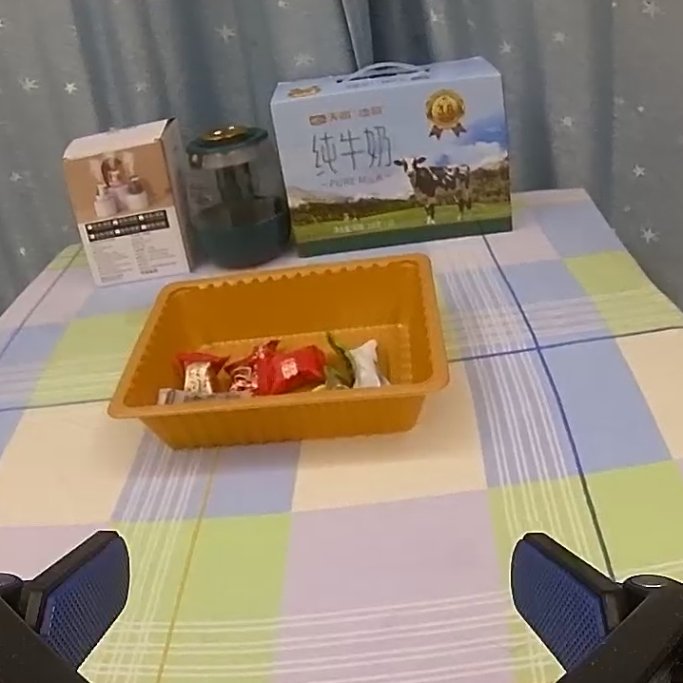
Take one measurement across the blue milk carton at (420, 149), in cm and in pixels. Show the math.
True size ≈ 27.4 cm
Edge pixels: (283, 167), (508, 138)
Size in the image = sqrt((508 - 283)^2 + (167 - 138)^2) = 227 px
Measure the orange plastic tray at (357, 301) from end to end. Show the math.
True size ≈ 27.2 cm
Edge pixels: (123, 373), (442, 338)
Size in the image = sqrt((442 - 123)^2 + (373 - 338)^2) = 321 px
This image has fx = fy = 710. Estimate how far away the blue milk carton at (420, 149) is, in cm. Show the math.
Distance = focal length * true size / size in the image = 710 * 27.4 / 227 = 85.7 cm
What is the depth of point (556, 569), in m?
0.109
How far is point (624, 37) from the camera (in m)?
0.892
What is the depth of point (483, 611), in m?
0.422
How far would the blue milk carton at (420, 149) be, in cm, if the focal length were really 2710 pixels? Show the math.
Distance = focal length * true size / size in the image = 2710 * 27.4 / 227 = 327.1 cm
